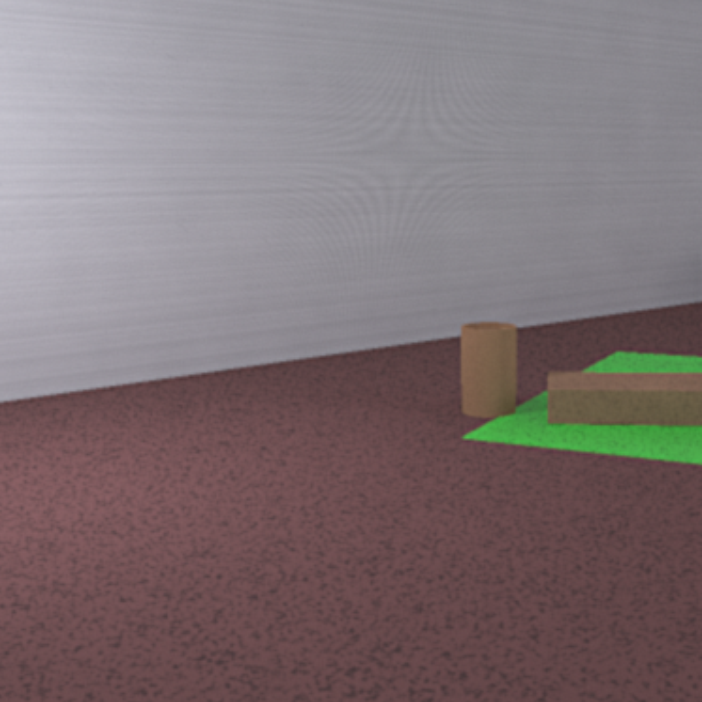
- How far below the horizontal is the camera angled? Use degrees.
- about 10 degrees
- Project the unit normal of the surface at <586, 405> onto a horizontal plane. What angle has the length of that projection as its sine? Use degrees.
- about 90 degrees
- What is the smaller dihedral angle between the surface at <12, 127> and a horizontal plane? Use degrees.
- about 90 degrees
